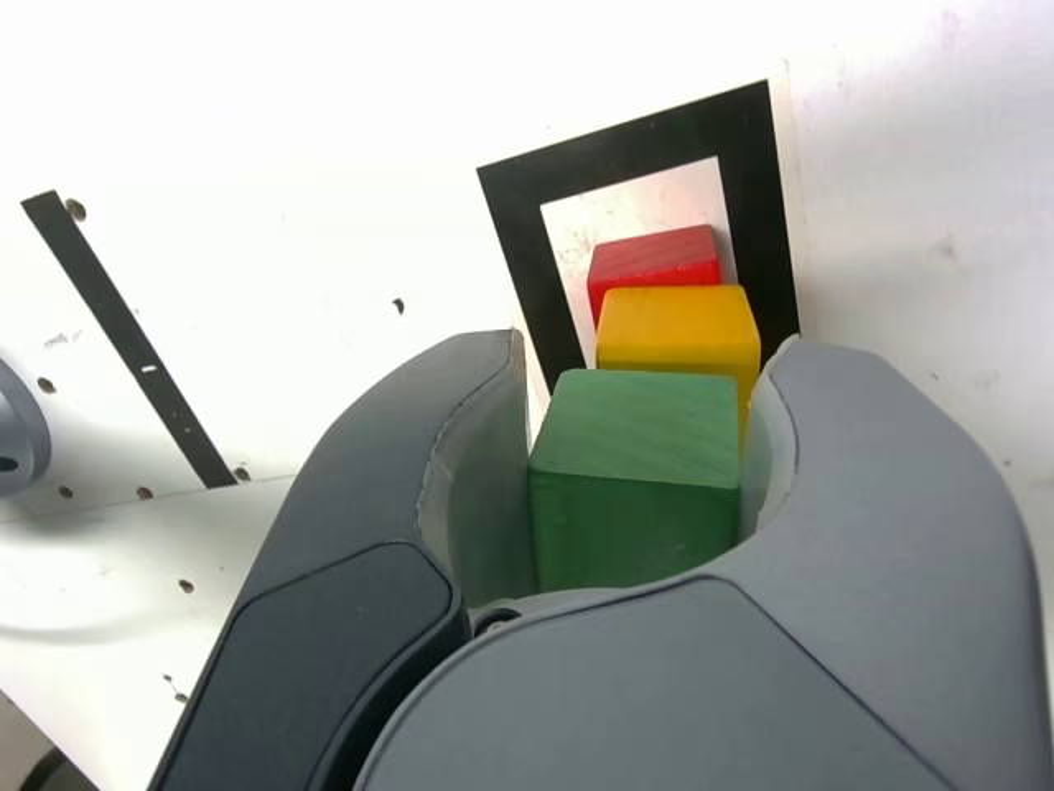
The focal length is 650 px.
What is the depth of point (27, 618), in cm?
41.8
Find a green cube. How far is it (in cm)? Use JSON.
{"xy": [634, 460], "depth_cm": 12.1}
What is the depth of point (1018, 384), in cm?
22.9
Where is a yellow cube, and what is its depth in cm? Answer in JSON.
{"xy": [661, 328], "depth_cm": 17.1}
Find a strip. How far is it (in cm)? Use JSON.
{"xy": [45, 210], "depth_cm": 26.4}
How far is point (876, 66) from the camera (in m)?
0.190
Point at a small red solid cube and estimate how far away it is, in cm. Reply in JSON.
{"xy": [679, 256], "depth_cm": 19.9}
